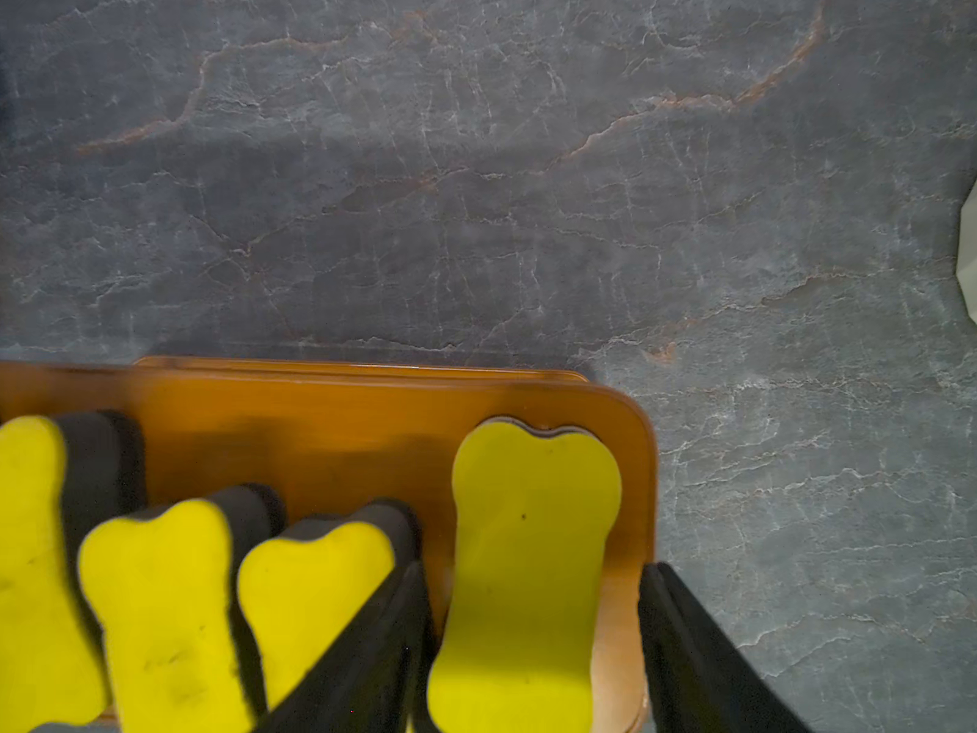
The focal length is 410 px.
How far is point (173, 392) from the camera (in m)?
0.12
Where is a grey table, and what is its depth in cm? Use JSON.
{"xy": [508, 190], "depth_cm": 26.2}
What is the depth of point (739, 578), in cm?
25.4
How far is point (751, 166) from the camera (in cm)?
25.7
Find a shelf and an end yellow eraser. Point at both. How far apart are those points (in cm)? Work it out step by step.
Shelf: pixel (332, 430), depth: about 11.6 cm
End yellow eraser: pixel (535, 484), depth: about 9.8 cm
Gap across the image: about 5.8 cm
Depth gap = 11.6 - 9.8 = 1.8 cm
Distance = sqrt(gap across the image^2 + depth gap^2) = sqrt(5.8^2 + 1.8^2) = 6.1 cm
